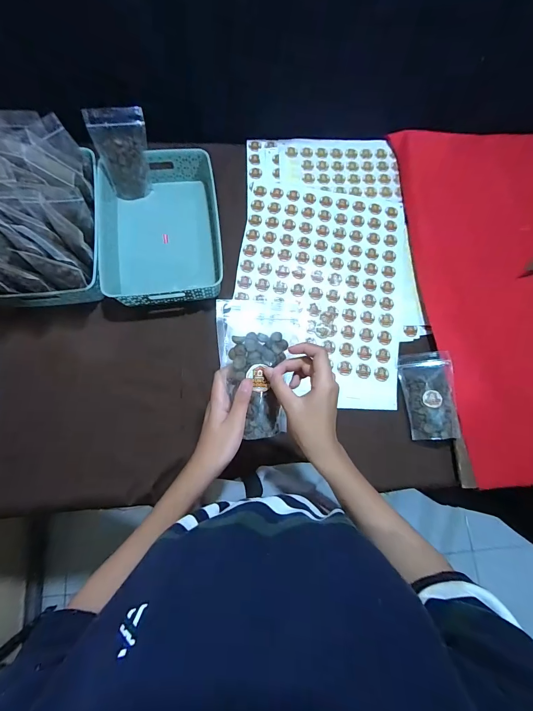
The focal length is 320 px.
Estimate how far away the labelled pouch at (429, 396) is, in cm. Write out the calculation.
Edge pixels: (422, 353), (434, 441)
Physical size ~ 17.3 cm
Size in pixels = sqrt((434 - 422)**2 + (441 - 353)**2) = 89 px
Distance from the camera = focal length * physical size / size in pixels = 320 * 17.3 / 89 = 62.2 cm
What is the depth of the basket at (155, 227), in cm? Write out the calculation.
Edge pixels: (158, 149), (158, 305)
Physical size ~ 32.5 cm
Size in pixels = 305 - 149 = 156 px
Distance from the camera = focal length * physical size / size in pixels = 320 * 32.5 / 156 = 66.7 cm
